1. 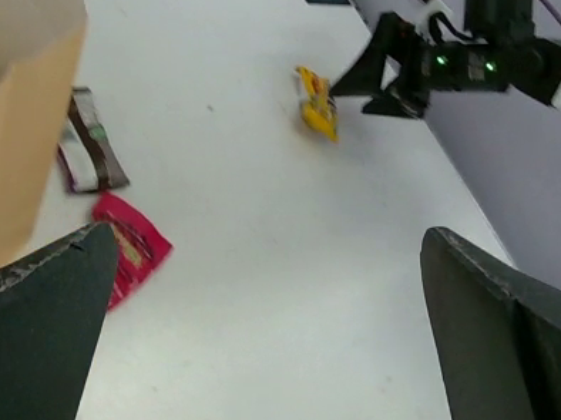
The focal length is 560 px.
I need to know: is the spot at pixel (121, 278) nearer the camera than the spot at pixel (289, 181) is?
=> yes
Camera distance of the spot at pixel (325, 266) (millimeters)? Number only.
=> 659
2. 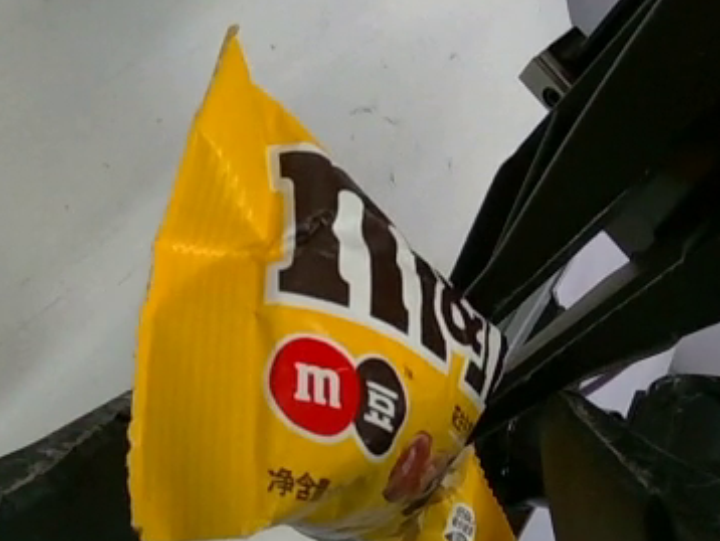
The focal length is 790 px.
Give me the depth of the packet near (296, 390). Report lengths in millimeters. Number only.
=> 103
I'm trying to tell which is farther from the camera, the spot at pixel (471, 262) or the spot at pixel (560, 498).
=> spot at pixel (471, 262)
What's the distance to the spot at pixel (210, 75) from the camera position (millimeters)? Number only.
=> 282
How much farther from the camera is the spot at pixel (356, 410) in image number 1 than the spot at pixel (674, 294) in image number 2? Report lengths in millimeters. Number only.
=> 454
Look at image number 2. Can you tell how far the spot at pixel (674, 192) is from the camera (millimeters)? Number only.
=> 149
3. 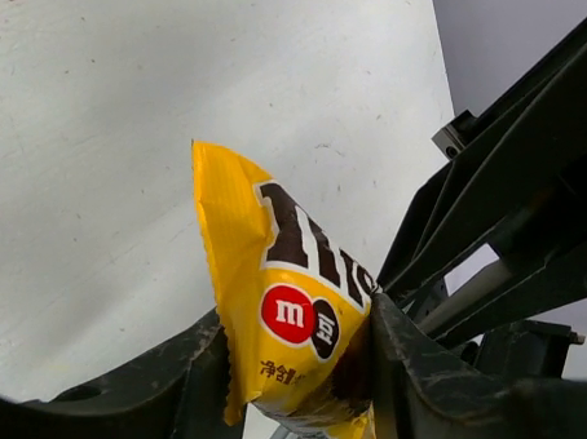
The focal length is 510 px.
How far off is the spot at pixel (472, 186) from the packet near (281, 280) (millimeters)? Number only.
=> 69
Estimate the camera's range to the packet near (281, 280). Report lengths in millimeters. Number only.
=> 107
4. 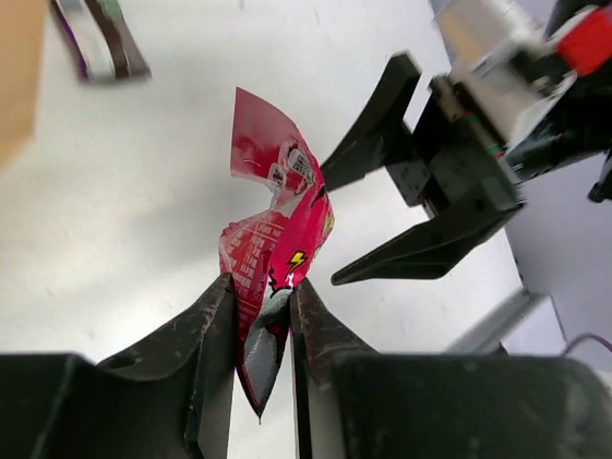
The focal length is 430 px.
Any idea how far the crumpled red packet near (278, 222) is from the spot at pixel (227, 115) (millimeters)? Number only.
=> 325
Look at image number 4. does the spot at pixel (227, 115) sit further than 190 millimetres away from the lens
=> yes
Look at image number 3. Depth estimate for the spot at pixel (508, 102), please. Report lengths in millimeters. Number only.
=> 173
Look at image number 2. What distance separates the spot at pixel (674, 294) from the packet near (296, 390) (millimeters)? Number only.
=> 73
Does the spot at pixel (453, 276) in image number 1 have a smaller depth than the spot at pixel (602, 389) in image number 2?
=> yes
